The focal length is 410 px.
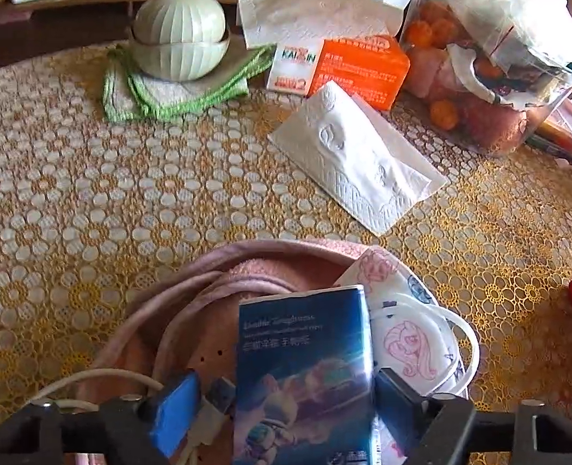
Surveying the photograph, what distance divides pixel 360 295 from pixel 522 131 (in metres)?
0.37

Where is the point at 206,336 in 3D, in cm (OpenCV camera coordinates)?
(-3.5, 4.6, 17.4)

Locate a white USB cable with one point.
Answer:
(203,428)

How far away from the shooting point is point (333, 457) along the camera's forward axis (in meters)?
0.11

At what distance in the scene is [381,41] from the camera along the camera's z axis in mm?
358

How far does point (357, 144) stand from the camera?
1.069 feet

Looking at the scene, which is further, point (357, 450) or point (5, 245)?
point (5, 245)

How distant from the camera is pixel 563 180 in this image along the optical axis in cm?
44.3

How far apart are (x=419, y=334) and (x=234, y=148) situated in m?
0.22

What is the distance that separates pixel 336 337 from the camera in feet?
0.45

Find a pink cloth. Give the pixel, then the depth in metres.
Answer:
(247, 270), 0.189 metres

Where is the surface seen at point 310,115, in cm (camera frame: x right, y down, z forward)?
(2.0, -9.9, 33.3)

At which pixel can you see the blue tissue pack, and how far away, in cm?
(305, 384), 13.0 cm

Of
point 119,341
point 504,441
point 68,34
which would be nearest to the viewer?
point 504,441

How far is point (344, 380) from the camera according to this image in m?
0.13

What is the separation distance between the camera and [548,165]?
45.5 cm

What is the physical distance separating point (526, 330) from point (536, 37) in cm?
24.8

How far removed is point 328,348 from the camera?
0.443ft

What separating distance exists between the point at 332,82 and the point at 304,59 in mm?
38

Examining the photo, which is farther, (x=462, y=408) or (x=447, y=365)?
(x=447, y=365)
